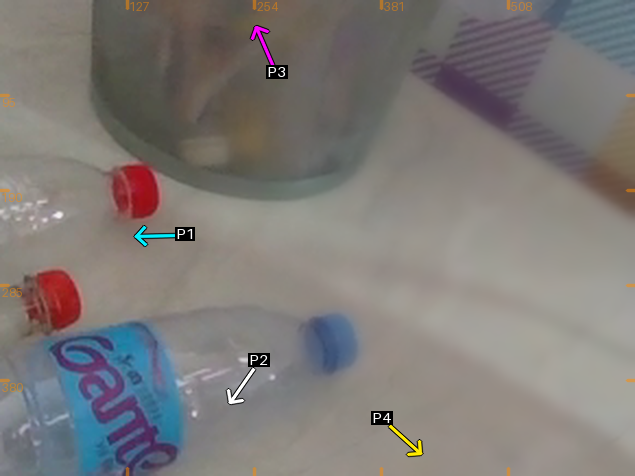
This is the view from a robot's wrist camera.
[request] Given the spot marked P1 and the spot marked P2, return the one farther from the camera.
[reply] spot marked P1
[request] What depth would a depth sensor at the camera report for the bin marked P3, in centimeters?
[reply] 50
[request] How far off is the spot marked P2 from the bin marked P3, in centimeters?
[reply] 22
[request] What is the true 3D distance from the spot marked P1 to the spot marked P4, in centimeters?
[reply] 22
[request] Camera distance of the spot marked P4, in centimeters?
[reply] 47
